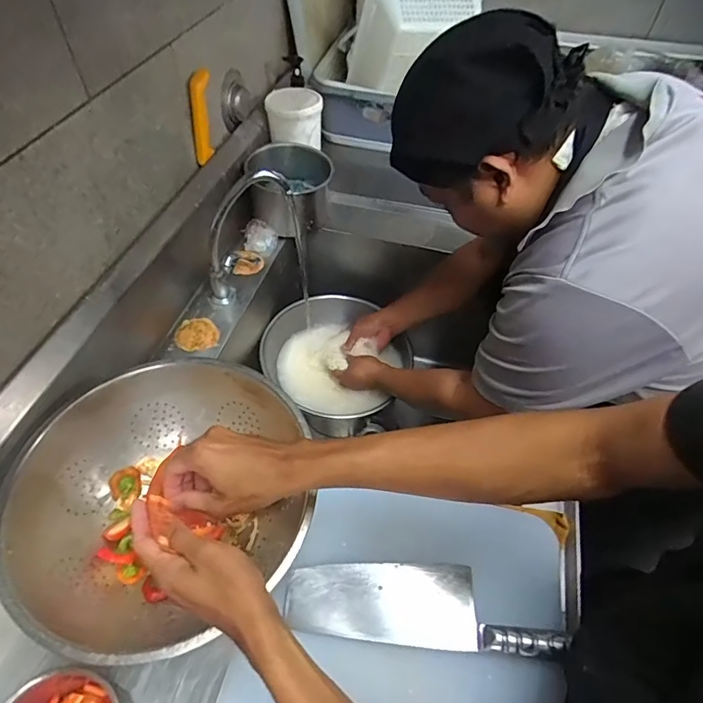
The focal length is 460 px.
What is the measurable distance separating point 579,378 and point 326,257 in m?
0.654

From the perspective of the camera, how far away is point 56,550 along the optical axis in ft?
1.701

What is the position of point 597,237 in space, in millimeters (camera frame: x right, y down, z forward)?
(237, -110, 451)

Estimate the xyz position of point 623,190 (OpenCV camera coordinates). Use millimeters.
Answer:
(261, -154, 450)

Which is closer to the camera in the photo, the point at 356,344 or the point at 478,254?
the point at 478,254

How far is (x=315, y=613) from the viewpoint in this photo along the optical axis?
512 millimetres

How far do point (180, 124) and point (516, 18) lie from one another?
1.781 feet

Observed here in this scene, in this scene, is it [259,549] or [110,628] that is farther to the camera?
[259,549]

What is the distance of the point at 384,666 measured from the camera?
1.570 feet

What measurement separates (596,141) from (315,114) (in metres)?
0.619

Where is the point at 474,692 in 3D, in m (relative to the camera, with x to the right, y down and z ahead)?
(0.126, 0.351, 0.473)

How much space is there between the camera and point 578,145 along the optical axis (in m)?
0.510

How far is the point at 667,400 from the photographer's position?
0.329 metres

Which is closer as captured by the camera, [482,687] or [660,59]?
[482,687]

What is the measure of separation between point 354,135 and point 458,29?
2.180 ft

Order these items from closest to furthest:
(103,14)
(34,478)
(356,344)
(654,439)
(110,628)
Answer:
1. (654,439)
2. (110,628)
3. (34,478)
4. (103,14)
5. (356,344)

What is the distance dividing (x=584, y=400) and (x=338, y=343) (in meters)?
0.553

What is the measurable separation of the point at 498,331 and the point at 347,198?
1.928 ft

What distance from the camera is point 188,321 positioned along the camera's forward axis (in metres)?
0.809

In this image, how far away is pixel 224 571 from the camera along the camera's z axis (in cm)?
36.2

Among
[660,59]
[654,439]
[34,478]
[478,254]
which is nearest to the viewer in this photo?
[654,439]

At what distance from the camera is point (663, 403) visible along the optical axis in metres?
0.331

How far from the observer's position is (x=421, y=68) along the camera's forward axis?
19.49 inches
